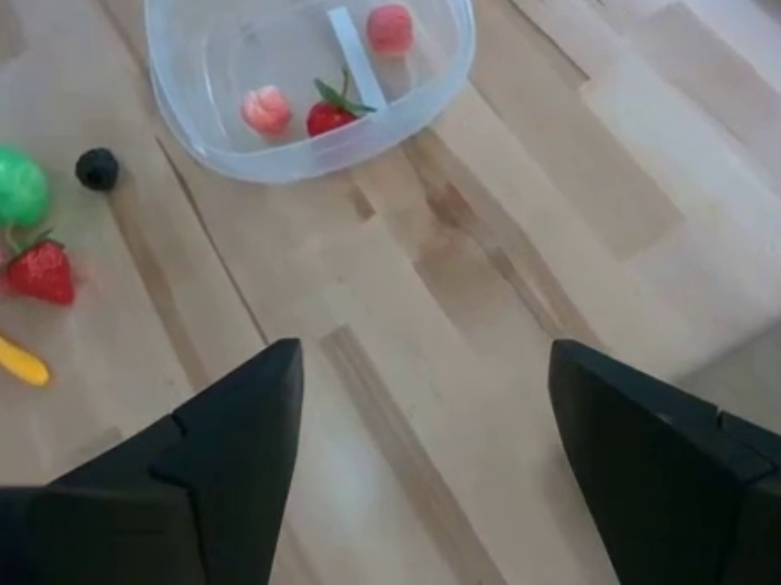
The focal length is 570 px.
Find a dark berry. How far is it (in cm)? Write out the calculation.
Position in the image: (96, 166)
Endpoints: (76, 163), (119, 174)
Span in the image = sqrt((119 - 76)^2 + (174 - 163)^2) = 44 px
True span: about 2.5 cm
Distance from the camera = focal length * true span / span in the image = 570 * 2.5 / 44 = 32.4 cm
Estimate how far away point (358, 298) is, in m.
0.30
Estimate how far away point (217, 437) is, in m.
0.07
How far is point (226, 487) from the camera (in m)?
0.07
